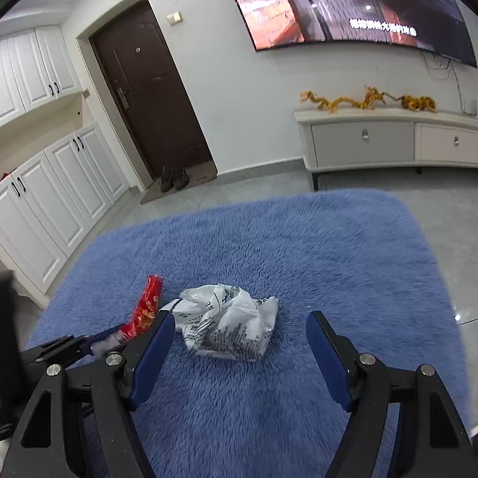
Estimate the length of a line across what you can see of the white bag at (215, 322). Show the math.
Real span ≈ 5.4 cm
Edge pixels: (210, 355), (223, 284)
Apparent span = √((223 − 210)² + (355 − 284)²) = 72 px
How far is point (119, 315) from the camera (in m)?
0.23
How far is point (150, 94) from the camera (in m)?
1.58
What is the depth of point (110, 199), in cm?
184.6
